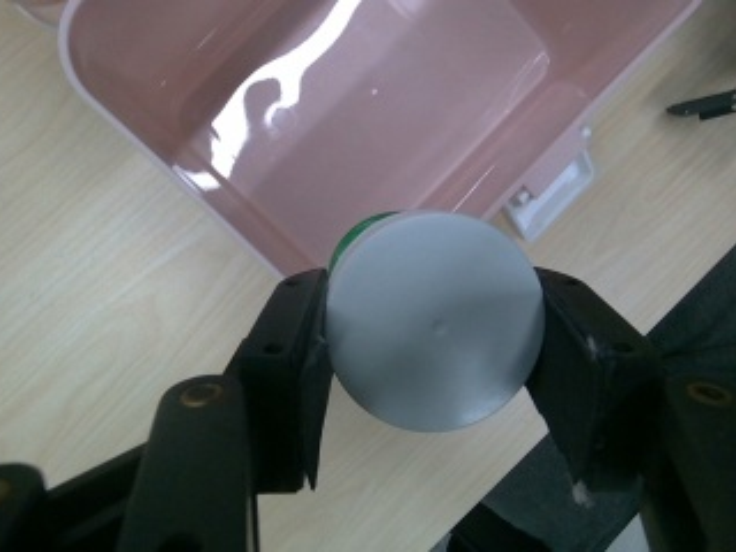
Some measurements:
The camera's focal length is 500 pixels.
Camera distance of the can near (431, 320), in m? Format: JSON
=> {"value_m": 0.088}
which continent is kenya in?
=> kenya is in africa.
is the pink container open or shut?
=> it's open, so you can see right inside it.
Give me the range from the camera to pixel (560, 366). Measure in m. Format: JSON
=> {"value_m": 0.084}
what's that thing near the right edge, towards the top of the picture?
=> it looks like part of a black pen lying on the surface.
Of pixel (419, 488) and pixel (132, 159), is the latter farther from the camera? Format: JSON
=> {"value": false}
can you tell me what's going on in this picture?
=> a black gripper is holding a round object with a grey top and a bit of green on its side, next to a pink container on a light wood surface.
